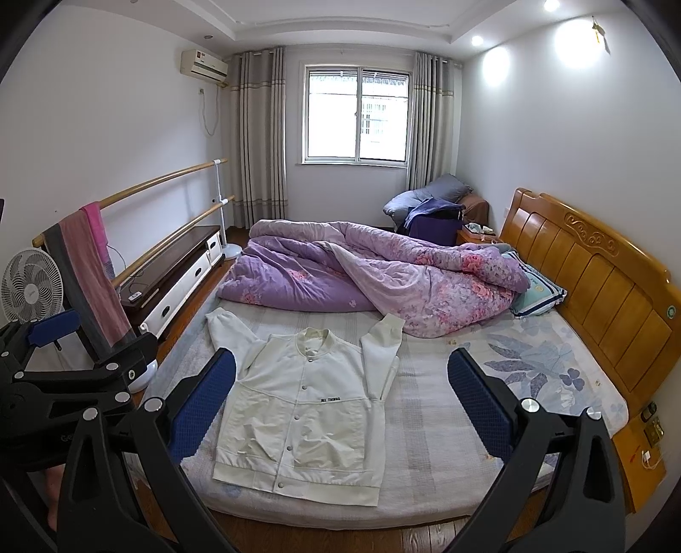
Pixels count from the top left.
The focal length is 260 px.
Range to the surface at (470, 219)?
Somewhere near 2.382 meters.
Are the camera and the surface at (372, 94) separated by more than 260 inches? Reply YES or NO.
NO
